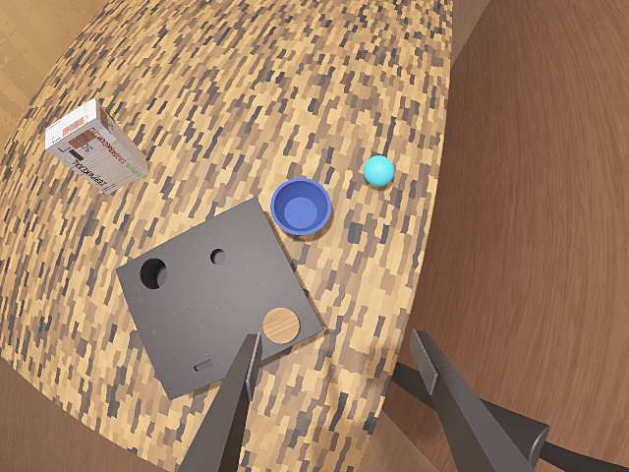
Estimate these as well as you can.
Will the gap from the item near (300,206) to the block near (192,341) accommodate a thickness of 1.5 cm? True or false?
False.
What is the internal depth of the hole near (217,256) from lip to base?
1.3 cm.
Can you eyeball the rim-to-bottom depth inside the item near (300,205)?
2.7 cm.
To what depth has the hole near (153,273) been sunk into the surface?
4.5 cm.
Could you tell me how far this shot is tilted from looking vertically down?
14°.
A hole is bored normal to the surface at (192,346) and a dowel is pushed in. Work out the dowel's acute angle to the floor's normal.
0°.
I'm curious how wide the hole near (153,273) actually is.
3.5 cm.
